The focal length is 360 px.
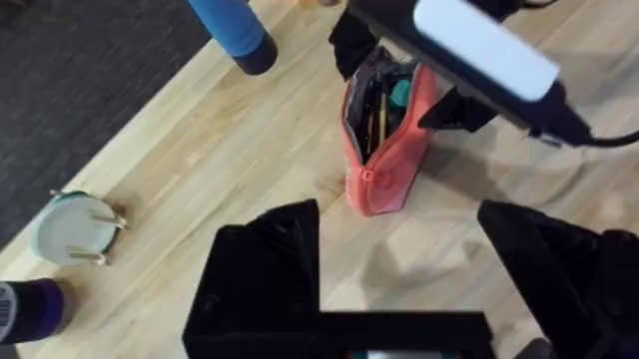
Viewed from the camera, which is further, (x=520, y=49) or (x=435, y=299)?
(x=435, y=299)

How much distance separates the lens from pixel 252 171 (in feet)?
1.925

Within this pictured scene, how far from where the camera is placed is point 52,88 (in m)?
2.107

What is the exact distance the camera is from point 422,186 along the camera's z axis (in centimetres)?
50.0

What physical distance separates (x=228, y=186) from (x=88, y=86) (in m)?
1.895

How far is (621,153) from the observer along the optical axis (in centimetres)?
44.2

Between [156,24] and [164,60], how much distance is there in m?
0.262

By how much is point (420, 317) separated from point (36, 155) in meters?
2.473

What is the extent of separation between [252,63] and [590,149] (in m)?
0.498

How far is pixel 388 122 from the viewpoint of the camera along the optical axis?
50.9 cm

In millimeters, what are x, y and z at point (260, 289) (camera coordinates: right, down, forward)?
(-21, 39, 133)

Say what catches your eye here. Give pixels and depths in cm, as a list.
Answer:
- blue cylinder [232, 31]: 53.6 cm

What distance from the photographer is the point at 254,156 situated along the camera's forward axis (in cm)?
59.3

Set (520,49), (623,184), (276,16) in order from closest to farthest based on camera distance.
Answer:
1. (520,49)
2. (623,184)
3. (276,16)

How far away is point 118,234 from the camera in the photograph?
0.632 meters

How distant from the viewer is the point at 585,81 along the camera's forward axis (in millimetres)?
475

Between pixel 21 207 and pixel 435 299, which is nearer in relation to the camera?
pixel 435 299

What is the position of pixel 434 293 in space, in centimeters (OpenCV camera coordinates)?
(15.0, 14.0, 46.1)
